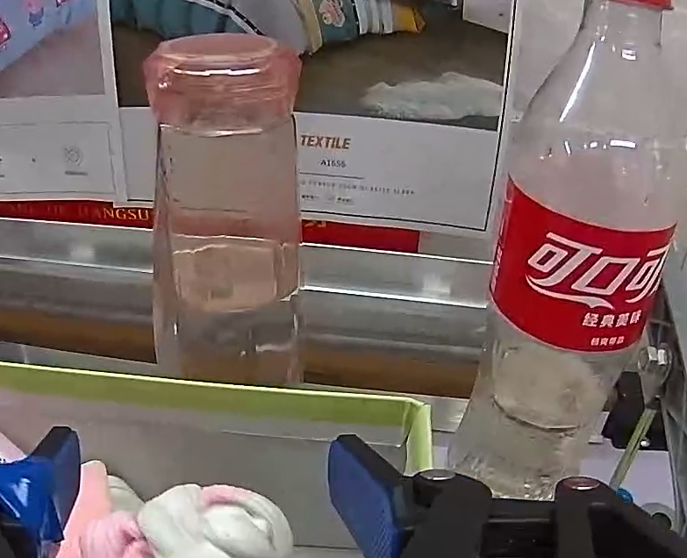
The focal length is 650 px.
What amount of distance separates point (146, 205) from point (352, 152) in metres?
0.115

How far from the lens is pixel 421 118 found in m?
0.316

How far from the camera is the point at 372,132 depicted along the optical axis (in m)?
0.320

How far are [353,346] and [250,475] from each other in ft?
0.266

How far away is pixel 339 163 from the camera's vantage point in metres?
0.329

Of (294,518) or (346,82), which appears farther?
(346,82)

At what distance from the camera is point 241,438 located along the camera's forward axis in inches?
8.85

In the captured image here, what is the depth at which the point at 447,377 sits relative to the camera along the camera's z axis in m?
0.316

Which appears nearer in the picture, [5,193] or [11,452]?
[11,452]

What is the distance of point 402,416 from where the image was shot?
21.9cm

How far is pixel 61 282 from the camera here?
288mm

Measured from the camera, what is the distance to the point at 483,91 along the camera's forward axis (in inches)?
12.11

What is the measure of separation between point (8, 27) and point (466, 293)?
0.257m

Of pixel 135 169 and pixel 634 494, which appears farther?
pixel 135 169

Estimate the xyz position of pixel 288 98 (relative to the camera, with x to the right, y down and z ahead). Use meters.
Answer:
(-0.016, -0.057, 0.203)

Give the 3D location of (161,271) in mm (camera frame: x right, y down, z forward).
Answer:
(-67, -3, 238)

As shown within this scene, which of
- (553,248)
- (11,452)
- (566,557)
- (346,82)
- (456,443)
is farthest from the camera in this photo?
(346,82)

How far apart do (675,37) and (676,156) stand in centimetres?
15.4

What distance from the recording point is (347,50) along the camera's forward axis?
30.0 centimetres

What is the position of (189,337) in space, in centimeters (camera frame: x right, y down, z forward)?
(-5.7, 2.2, 23.8)

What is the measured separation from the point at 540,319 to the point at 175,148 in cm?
13.1

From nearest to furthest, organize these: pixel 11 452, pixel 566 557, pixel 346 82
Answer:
pixel 566 557, pixel 11 452, pixel 346 82

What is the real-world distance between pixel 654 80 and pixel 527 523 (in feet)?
0.480
